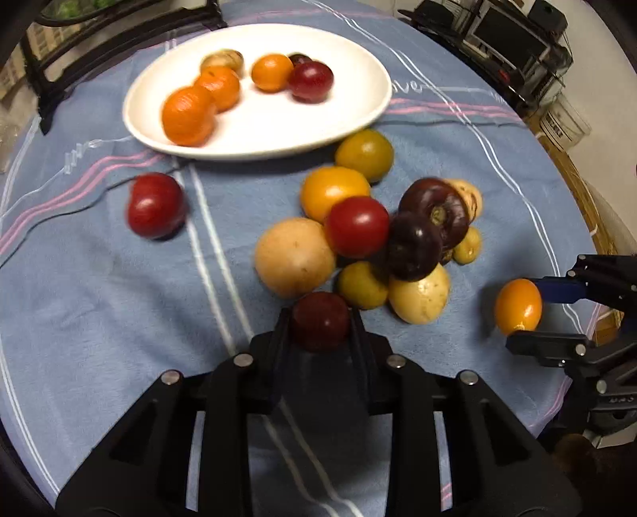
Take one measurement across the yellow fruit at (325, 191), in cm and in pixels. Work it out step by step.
Physical size ≈ 4.0 cm
Opposite edges: (301, 206), (359, 172)
Size in the image = √((359 − 301)² + (206 − 172)²) = 67 px
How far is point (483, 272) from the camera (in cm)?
16.1
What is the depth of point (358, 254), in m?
0.117
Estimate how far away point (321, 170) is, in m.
0.138
